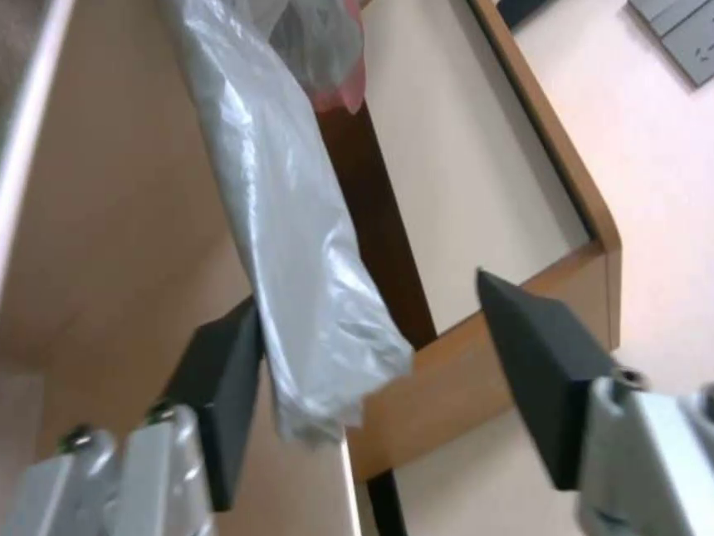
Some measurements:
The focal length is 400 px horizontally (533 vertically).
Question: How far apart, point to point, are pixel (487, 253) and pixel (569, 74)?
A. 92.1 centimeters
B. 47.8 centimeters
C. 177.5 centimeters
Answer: B. 47.8 centimeters

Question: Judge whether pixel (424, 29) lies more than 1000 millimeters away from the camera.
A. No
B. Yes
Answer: A. No

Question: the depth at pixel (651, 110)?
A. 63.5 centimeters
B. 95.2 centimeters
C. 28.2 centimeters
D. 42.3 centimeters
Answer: A. 63.5 centimeters

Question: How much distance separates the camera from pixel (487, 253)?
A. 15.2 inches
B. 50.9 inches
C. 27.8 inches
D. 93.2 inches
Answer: A. 15.2 inches

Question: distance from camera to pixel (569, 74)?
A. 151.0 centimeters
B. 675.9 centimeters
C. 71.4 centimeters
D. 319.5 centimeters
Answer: C. 71.4 centimeters

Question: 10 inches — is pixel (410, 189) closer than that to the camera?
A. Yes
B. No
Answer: B. No

